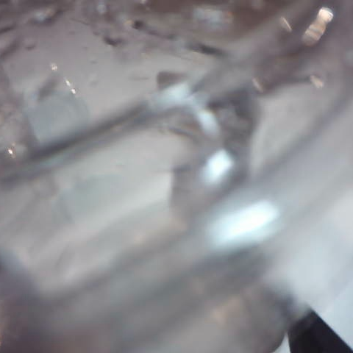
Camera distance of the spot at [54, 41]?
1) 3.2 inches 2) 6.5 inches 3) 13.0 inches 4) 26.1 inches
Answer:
3)
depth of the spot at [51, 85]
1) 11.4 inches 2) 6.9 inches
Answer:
1)
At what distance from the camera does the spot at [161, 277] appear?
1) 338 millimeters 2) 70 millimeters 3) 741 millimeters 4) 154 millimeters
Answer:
4)
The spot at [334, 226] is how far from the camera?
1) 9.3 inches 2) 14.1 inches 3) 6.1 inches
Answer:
3)
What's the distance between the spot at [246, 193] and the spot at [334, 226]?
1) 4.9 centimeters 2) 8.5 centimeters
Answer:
1)
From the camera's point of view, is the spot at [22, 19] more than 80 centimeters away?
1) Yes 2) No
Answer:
2)
